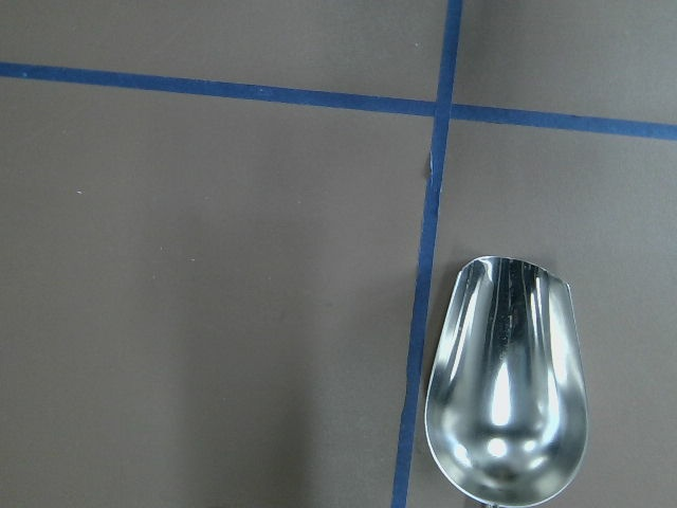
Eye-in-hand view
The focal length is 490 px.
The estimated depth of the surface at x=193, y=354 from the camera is 34 centimetres.
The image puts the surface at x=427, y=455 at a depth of 34 centimetres.
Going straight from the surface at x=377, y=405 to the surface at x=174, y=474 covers 15 centimetres.
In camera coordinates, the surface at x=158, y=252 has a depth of 34 centimetres.
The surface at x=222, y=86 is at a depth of 33 centimetres.
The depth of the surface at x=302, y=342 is 34 centimetres.
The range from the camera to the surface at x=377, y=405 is 34 centimetres.
